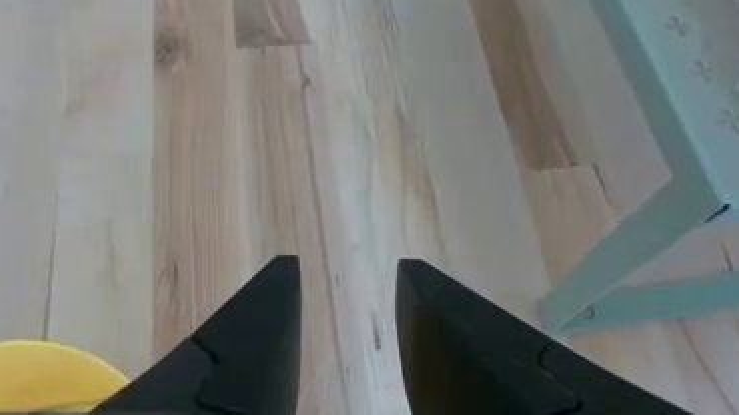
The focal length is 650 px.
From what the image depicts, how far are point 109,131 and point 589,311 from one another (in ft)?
0.781

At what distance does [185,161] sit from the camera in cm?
30.5

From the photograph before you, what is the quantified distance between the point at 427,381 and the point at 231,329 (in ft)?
0.096

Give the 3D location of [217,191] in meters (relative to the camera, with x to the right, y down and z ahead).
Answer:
(-0.072, -0.008, 0.301)

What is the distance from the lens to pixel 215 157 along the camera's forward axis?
307mm

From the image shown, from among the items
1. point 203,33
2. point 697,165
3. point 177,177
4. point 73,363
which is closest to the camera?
point 697,165

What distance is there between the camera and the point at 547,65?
356 millimetres

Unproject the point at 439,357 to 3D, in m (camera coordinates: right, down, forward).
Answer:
(0.009, 0.019, 0.086)

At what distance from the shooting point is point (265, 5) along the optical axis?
0.350 metres

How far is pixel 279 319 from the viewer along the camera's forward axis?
8.0 cm

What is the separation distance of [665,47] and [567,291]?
0.384 feet

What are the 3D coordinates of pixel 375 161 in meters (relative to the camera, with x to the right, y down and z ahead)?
(0.002, -0.023, 0.319)

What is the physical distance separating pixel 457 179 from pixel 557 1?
0.440 ft

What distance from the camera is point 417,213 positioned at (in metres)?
0.310

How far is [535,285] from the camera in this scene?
0.994 ft

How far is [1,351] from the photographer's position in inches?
8.41

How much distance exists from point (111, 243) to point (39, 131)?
0.238 ft

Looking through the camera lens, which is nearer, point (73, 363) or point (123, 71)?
point (73, 363)

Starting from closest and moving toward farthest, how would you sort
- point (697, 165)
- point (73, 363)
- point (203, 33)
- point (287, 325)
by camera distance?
1. point (287, 325)
2. point (697, 165)
3. point (73, 363)
4. point (203, 33)

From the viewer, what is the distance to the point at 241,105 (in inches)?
12.67

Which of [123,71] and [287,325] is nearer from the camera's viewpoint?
[287,325]

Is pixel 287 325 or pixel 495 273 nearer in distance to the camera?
pixel 287 325

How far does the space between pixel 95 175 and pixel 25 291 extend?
62 mm
